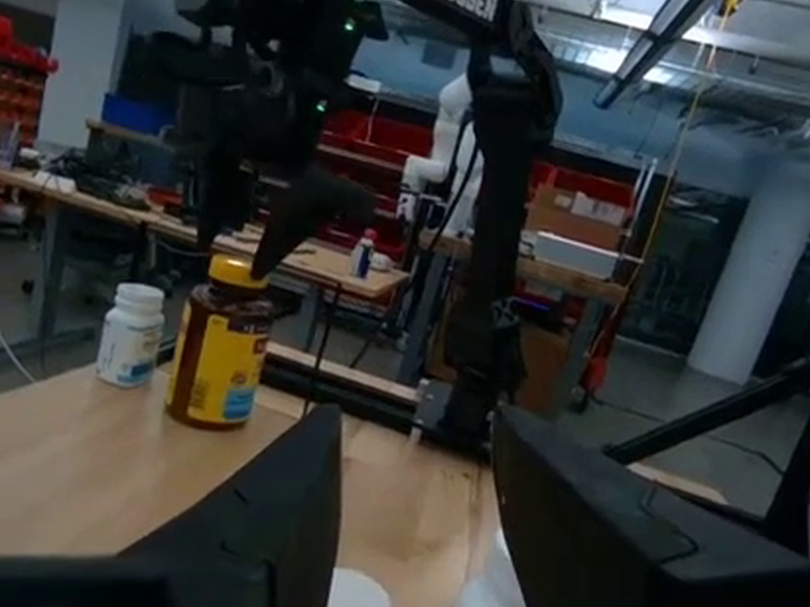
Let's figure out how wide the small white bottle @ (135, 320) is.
Just about 5.0 cm.

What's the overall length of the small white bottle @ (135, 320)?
It's about 9.1 cm long.

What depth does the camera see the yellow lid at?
It's roughly 51.5 cm from the lens.

